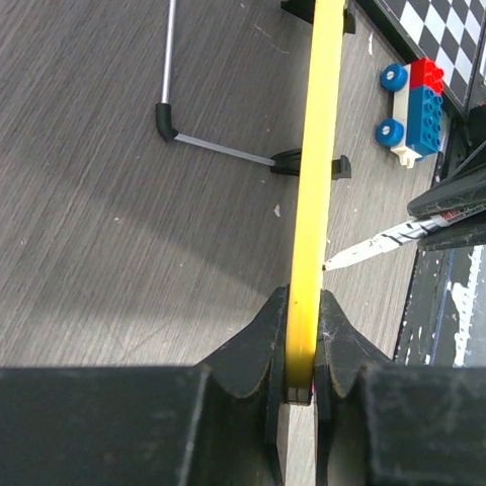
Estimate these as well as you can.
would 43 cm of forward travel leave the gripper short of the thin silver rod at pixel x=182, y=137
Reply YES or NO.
NO.
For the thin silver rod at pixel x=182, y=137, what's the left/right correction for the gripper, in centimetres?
Approximately 8.5 cm left.
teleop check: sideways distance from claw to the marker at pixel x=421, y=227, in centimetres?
Close to 5.8 cm right.
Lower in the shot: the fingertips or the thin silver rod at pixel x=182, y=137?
The fingertips are lower in the shot.
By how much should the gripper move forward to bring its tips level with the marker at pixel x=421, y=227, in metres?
0.060 m from the fingertips.
